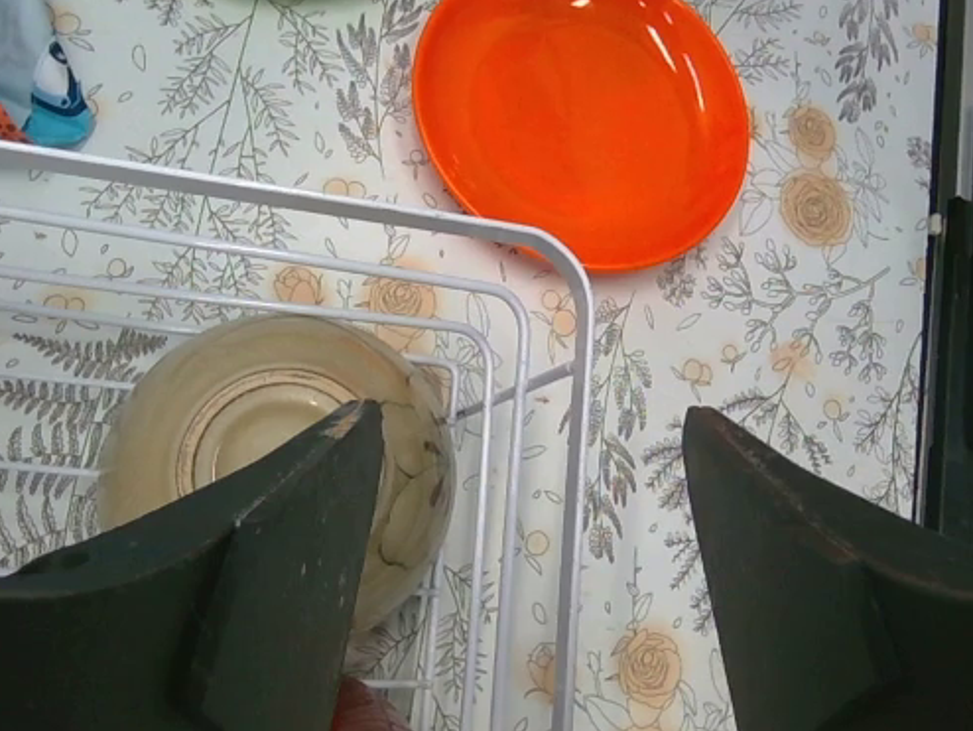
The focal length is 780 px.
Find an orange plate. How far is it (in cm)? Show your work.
Pixel: (585, 105)
Endpoints: (425, 27), (743, 184)
Size in the image = √((743 − 425)² + (184 − 27)²) = 355 px
Physical size ≈ 15.2 cm
Depth = focal length × physical size ÷ size in the image = 780 × 15.2 ÷ 355 = 33.4 cm
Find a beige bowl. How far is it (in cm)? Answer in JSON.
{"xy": [259, 432], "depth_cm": 20.7}
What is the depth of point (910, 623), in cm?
6.0
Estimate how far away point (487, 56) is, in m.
0.338
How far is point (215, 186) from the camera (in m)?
0.183
